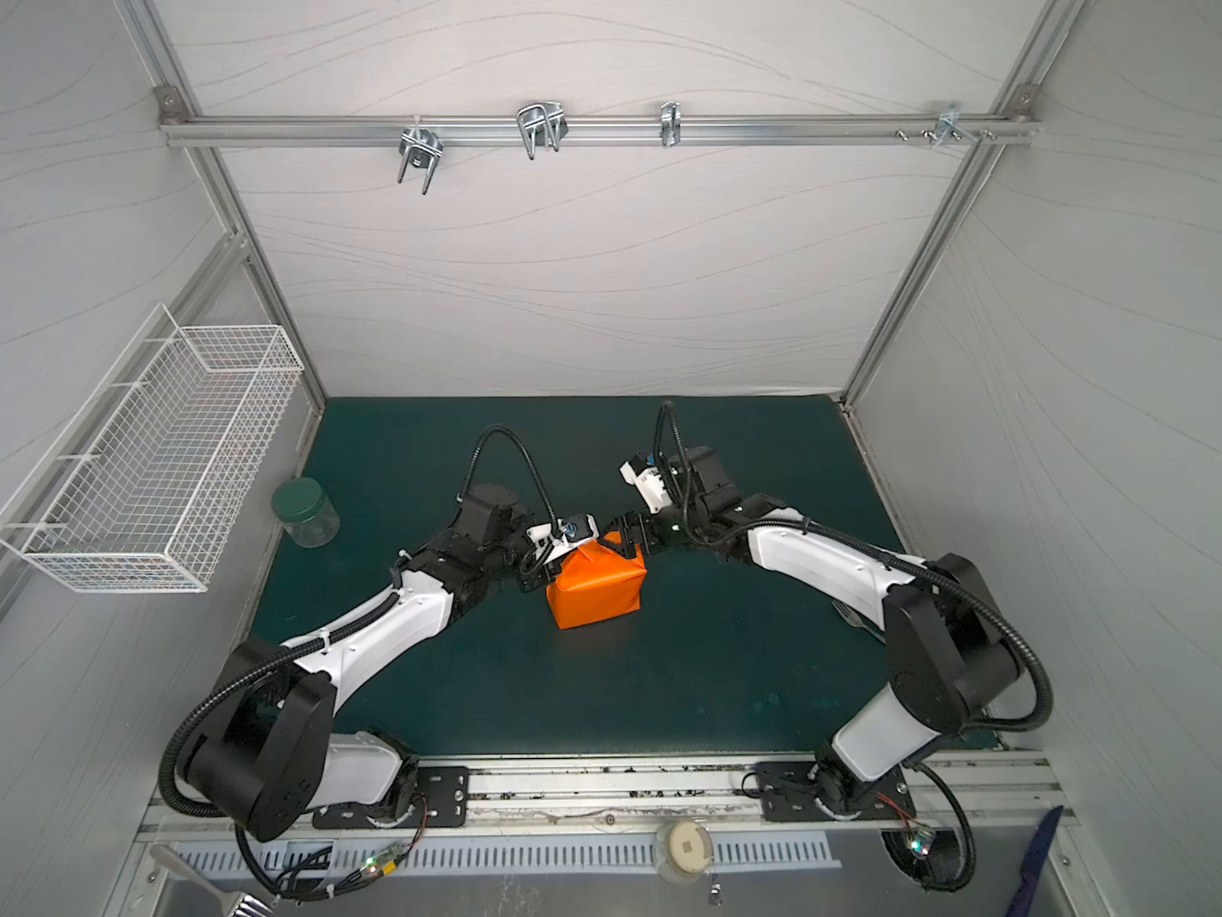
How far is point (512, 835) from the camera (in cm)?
72.5
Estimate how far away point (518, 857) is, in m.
0.713
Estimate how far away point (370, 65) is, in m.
0.788
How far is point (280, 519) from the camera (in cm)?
94.0
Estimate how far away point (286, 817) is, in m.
0.433
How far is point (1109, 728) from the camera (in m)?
0.696
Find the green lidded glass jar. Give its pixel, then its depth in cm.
(311, 519), 94.0 cm
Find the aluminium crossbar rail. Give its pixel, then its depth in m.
(984, 130), 0.816 m
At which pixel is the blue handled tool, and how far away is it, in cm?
(1036, 855), 71.2 cm
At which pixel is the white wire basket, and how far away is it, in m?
(147, 484), 0.700 m
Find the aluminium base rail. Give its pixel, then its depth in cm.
(647, 795), 76.4 cm
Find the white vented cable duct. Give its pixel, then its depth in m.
(192, 860), 0.708 m
